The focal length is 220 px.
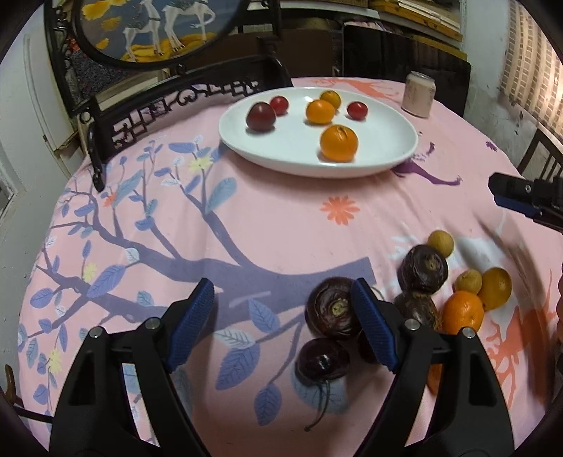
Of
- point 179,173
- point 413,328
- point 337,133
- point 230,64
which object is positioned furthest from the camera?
point 230,64

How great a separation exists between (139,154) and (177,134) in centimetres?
7.0

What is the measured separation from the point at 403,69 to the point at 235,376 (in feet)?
8.334

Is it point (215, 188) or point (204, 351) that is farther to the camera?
point (215, 188)

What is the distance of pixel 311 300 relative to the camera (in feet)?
0.409

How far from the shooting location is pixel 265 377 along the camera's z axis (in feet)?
0.351

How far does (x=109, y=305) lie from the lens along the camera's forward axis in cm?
13.3

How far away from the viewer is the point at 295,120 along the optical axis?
0.294 m

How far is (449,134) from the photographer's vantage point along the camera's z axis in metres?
0.294

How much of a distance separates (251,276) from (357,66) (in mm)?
2649

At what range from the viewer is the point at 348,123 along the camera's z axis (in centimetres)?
28.6

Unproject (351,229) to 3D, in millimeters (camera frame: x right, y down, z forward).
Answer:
(58, 5, 173)

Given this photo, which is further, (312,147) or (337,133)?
(312,147)

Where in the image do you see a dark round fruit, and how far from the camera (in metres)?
[333, 311], 0.118 metres

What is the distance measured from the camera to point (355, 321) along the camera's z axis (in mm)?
112

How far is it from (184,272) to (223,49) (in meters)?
1.078

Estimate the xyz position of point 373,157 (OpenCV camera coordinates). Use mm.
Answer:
(108, -77, 229)

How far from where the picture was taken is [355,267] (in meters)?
0.152
